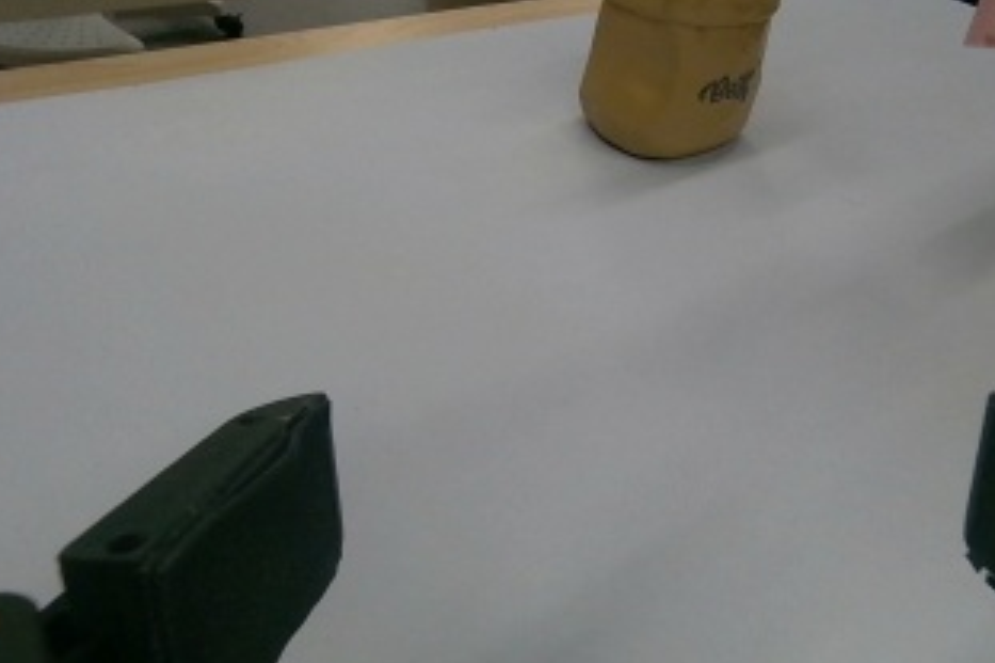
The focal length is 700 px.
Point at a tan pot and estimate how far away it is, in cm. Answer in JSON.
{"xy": [676, 78], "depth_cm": 29.3}
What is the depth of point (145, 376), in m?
0.199
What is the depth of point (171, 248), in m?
0.242
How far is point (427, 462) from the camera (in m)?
0.187
